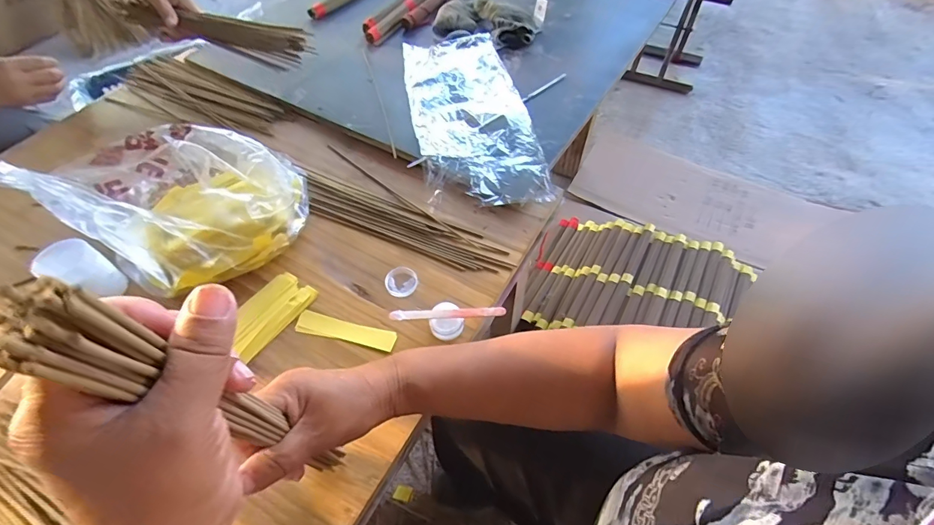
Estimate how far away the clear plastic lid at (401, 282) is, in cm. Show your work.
Opposite edges: (384, 282), (419, 282)
Real size ≈ 4.1 cm
Size in the image = 419 − 384 = 35 px
Focal length ≈ 430 px
Depth = focal length × real size ÷ size in the image = 430 × 4.1 ÷ 35 = 50.4 cm
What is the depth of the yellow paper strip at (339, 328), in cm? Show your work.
Opposite edges: (297, 319), (394, 344)
Real size ≈ 11.1 cm
Size in the image = √((394 − 297)² + (344 − 319)²) = 100 px
Depth = focal length × real size ÷ size in the image = 430 × 11.1 ÷ 100 = 47.7 cm
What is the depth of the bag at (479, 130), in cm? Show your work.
Opposite edges: (449, 39), (498, 205)
Real size ≈ 26.7 cm
Size in the image = √((498 − 449)² + (205 − 39)²) = 173 px
Depth = focal length × real size ÷ size in the image = 430 × 26.7 ÷ 173 = 66.4 cm
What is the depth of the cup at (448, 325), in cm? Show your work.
Opposite edges: (446, 301), (446, 341)
Real size ≈ 4.4 cm
Size in the image = 341 − 301 = 40 px
Depth = focal length × real size ÷ size in the image = 430 × 4.4 ÷ 40 = 47.3 cm
